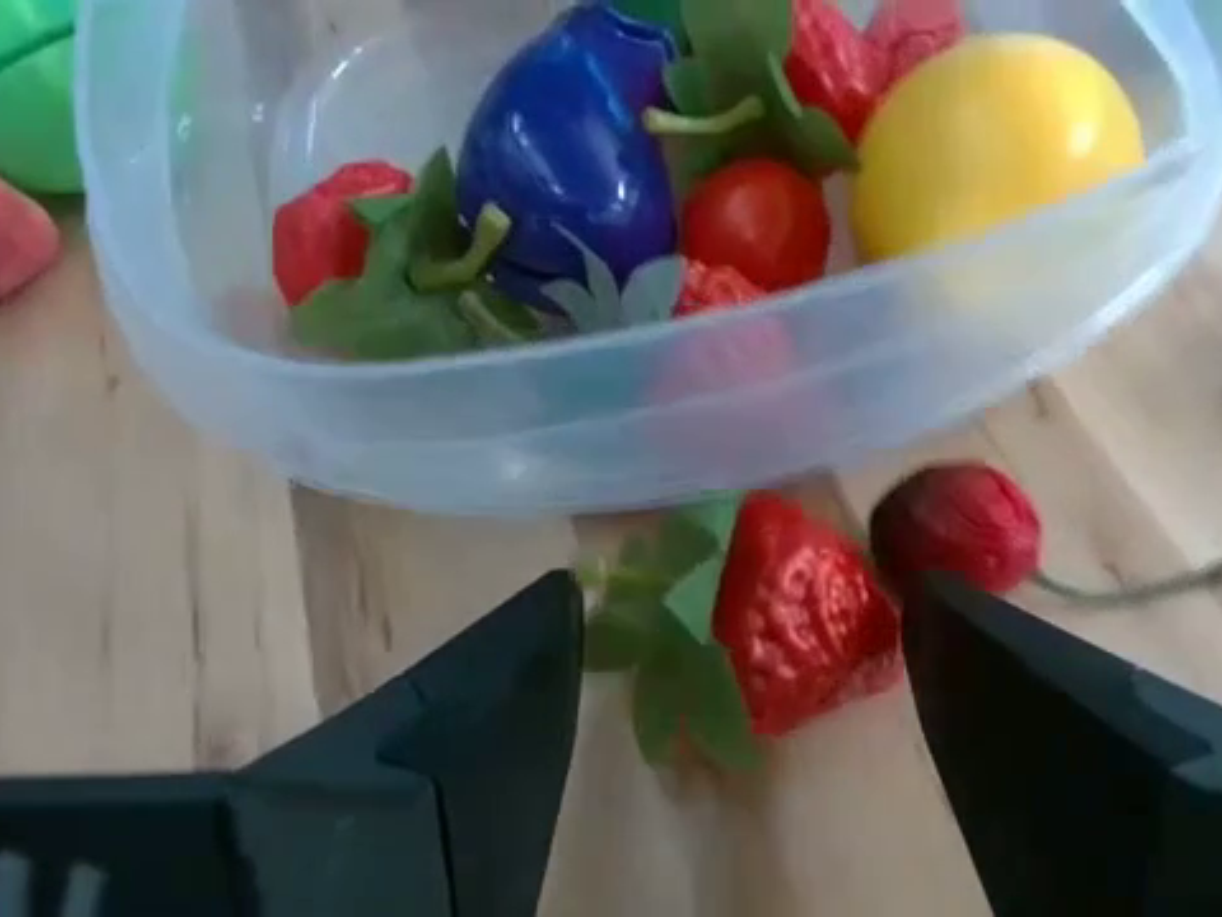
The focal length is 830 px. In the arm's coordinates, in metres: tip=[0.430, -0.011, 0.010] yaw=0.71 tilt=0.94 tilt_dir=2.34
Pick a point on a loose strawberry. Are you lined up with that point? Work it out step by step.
Loose strawberry: at (787, 625)
Spot straight below the gripper: (753, 605)
Error right in the picture ~ 0.004 m
Error up in the picture ~ -0.003 m
Picture right, in the arm's axes = (cos(yaw), sin(yaw)) = (cos(0.71), sin(0.71)) = (0.758, 0.652)
Picture up, in the arm's axes = (-sin(yaw), cos(yaw)) = (-0.652, 0.758)
Move = error right * picture right + error up * picture up = 0.004 * (0.758, 0.652) + (-0.003) * (-0.652, 0.758) = (0.005, 0.000) m
Target = tip + move = (0.430, -0.011) + (0.005, 0.000) = (0.435, -0.011) m
Length of the move = sqrt(0.005**2 + 0.000**2) = 0.005 m
Lined up (within 0.02 m)? 0.005 < 0.02, so yes
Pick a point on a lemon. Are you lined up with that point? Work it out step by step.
Lemon: at (981, 128)
Spot straight below the gripper: (753, 605)
Error right in the picture ~ 0.035 m
Error up in the picture ~ 0.057 m
Picture right, in the arm's axes = (cos(yaw), sin(yaw)) = (cos(0.71), sin(0.71)) = (0.758, 0.652)
Picture up, in the arm's axes = (-sin(yaw), cos(yaw)) = (-0.652, 0.758)
Move = error right * picture right + error up * picture up = 0.035 * (0.758, 0.652) + 0.057 * (-0.652, 0.758) = (-0.011, 0.066) m
Target = tip + move = (0.430, -0.011) + (-0.011, 0.066) = (0.419, 0.055) m
Length of the move = sqrt((-0.011)**2 + 0.066**2) = 0.067 m
Lined up (within 0.02 m)? 0.067 >= 0.02, so no
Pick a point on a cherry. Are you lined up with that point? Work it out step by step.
Cherry: at (961, 531)
Spot straight below the gripper: (753, 605)
Error right in the picture ~ 0.029 m
Error up in the picture ~ 0.011 m
Picture right, in the arm's axes = (cos(yaw), sin(yaw)) = (cos(0.71), sin(0.71)) = (0.758, 0.652)
Picture up, in the arm's axes = (-sin(yaw), cos(yaw)) = (-0.652, 0.758)
Move = error right * picture right + error up * picture up = 0.029 * (0.758, 0.652) + 0.011 * (-0.652, 0.758) = (0.015, 0.027) m
Target = tip + move = (0.430, -0.011) + (0.015, 0.027) = (0.445, 0.016) m
Length of the move = sqrt(0.015**2 + 0.027**2) = 0.031 m
Lined up (within 0.02 m)? 0.031 >= 0.02, so no
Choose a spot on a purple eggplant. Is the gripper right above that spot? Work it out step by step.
Purple eggplant: at (558, 141)
Spot straight below the gripper: (753, 605)
Error right in the picture ~ -0.025 m
Error up in the picture ~ 0.064 m
Picture right, in the arm's axes = (cos(yaw), sin(yaw)) = (cos(0.71), sin(0.71)) = (0.758, 0.652)
Picture up, in the arm's axes = (-sin(yaw), cos(yaw)) = (-0.652, 0.758)
Move = error right * picture right + error up * picture up = -0.025 * (0.758, 0.652) + 0.064 * (-0.652, 0.758) = (-0.061, 0.032) m
Target = tip + move = (0.430, -0.011) + (-0.061, 0.032) = (0.369, 0.021) m
Length of the move = sqrt((-0.061)**2 + 0.032**2) = 0.069 m
Lined up (within 0.02 m)? 0.069 >= 0.02, so no
